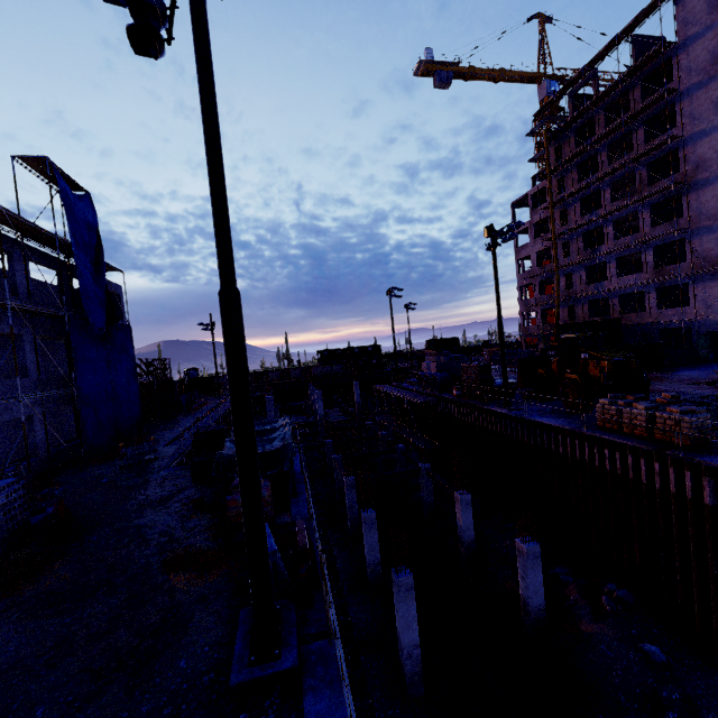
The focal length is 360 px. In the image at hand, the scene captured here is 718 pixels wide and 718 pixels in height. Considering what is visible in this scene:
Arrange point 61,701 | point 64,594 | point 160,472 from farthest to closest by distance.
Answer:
point 160,472
point 64,594
point 61,701

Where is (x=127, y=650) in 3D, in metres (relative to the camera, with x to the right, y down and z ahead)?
(-3.97, 4.99, 6.15)

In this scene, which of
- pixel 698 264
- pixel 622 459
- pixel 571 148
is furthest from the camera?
pixel 571 148

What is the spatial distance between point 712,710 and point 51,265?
33028mm

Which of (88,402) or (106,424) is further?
(106,424)

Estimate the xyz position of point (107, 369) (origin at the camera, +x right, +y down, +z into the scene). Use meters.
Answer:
(-15.50, 0.66, 22.09)

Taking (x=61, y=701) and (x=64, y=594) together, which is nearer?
(x=61, y=701)

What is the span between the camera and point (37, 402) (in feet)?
59.8

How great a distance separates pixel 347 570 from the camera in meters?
19.2

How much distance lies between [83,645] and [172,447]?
15.8m

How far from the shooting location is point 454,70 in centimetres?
5666

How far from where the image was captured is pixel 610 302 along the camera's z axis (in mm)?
40031

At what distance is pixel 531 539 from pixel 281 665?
38.1 feet

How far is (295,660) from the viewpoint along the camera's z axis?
5.36 metres

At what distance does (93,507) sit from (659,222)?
47125 mm

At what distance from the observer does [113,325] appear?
23.6 metres

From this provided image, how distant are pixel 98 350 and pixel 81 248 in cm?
579

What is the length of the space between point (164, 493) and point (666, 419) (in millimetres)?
18946

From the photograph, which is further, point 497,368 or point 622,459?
point 497,368

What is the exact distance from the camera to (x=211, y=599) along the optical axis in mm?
7020

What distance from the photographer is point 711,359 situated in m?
32.8

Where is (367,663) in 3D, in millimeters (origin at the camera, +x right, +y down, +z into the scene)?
(324, 11732, 13828)

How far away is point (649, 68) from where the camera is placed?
33719mm
